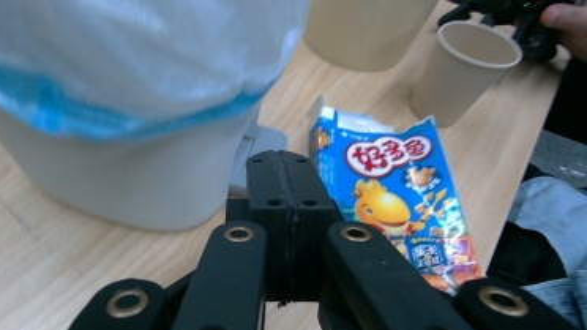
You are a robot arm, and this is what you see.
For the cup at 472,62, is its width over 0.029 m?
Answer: Yes.
